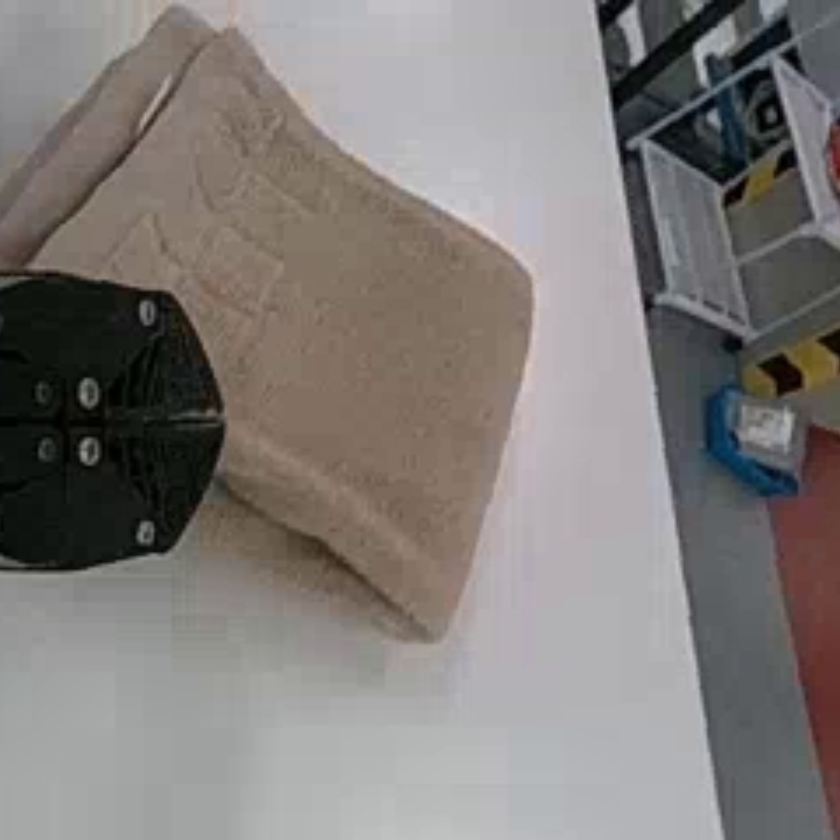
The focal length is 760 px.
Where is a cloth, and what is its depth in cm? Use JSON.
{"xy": [183, 194], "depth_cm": 27.0}
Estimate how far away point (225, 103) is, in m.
0.29
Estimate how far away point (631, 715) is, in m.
0.37
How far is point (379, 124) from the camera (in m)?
0.40
